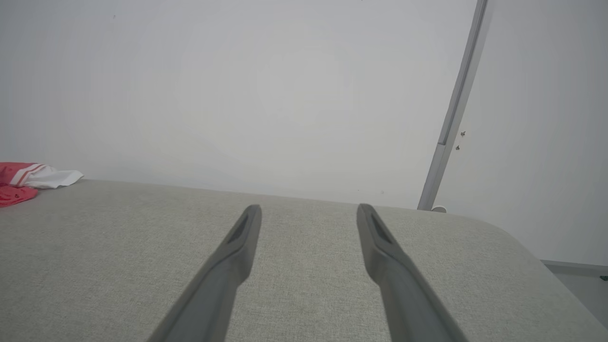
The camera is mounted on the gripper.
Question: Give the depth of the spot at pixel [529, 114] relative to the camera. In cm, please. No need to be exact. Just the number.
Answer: 56

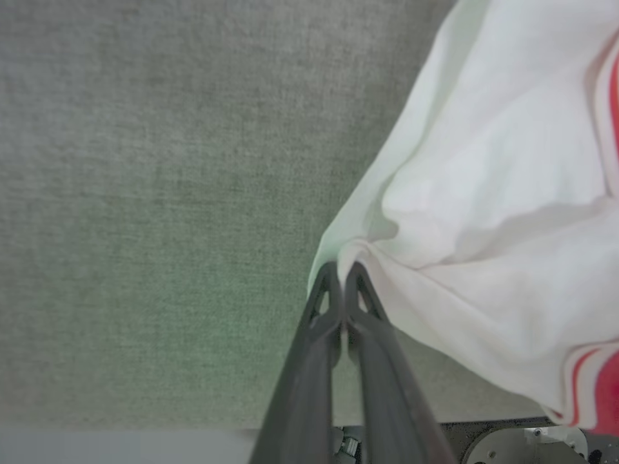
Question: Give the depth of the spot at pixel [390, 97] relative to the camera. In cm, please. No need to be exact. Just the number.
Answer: 11

